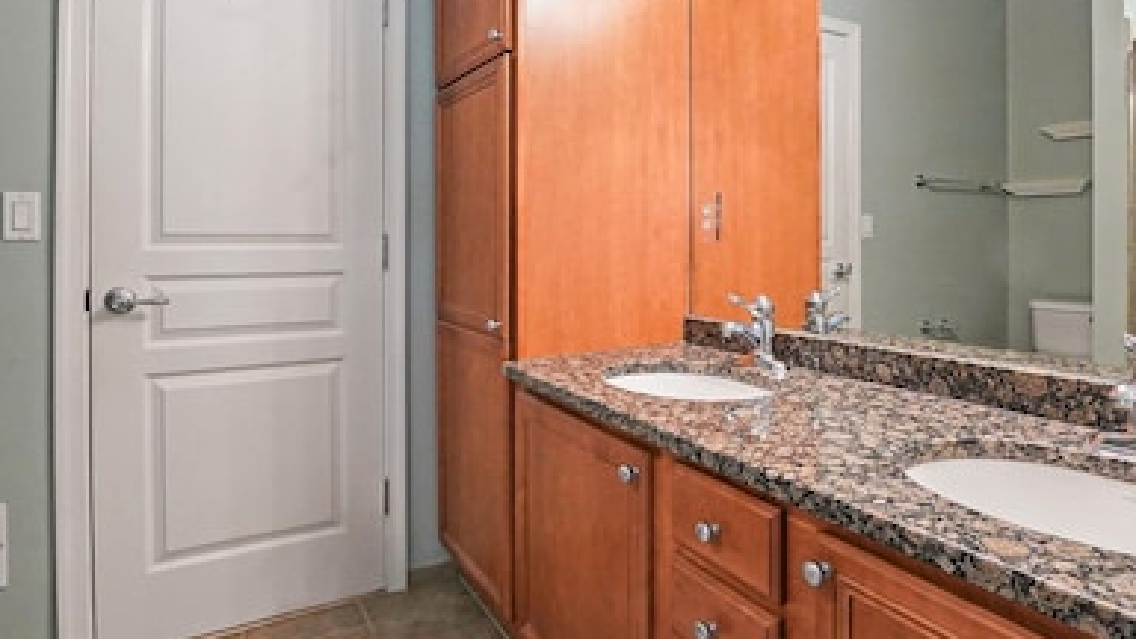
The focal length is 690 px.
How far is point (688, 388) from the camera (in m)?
1.623
